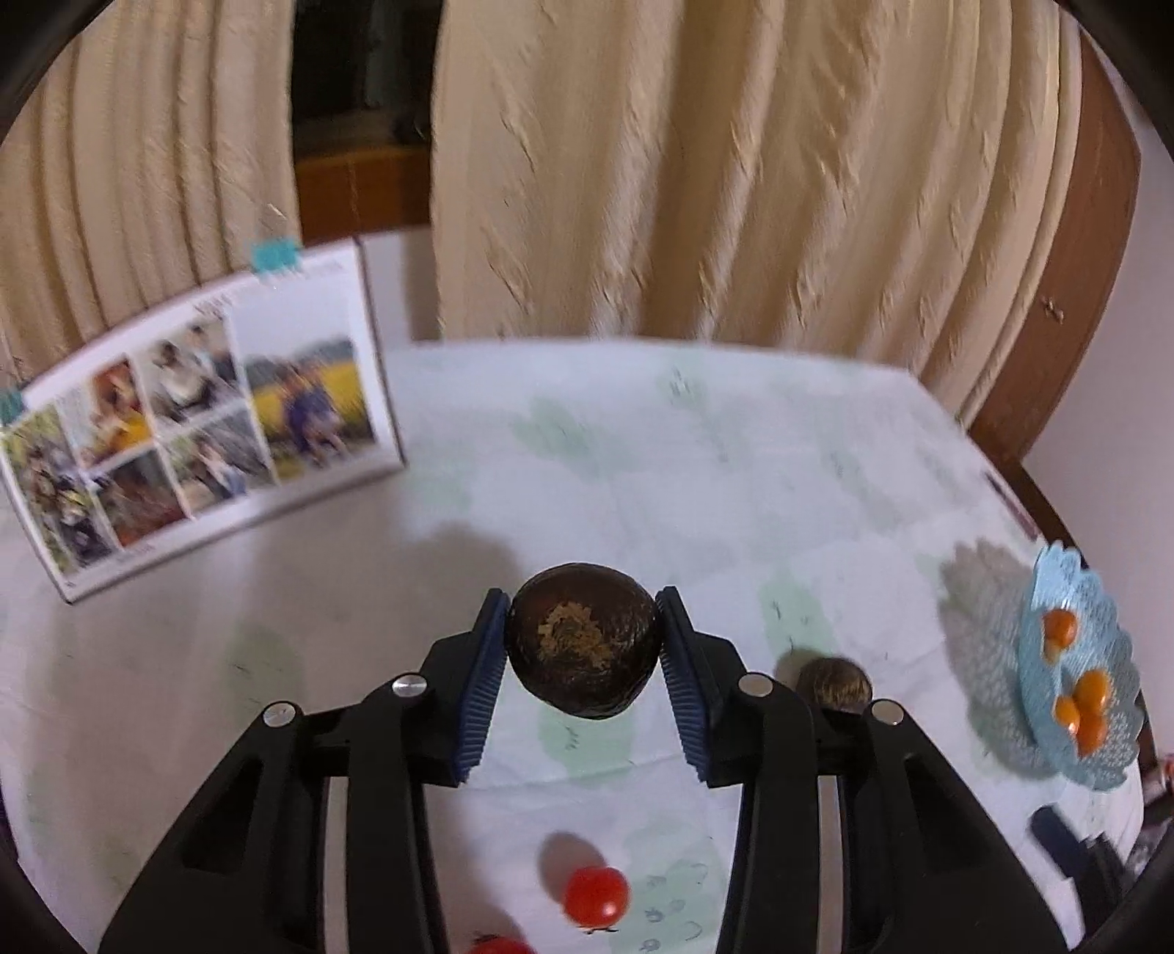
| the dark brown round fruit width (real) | 4 centimeters. |
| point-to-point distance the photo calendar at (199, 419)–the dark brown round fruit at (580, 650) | 24 centimeters. |
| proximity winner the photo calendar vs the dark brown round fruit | The dark brown round fruit. |
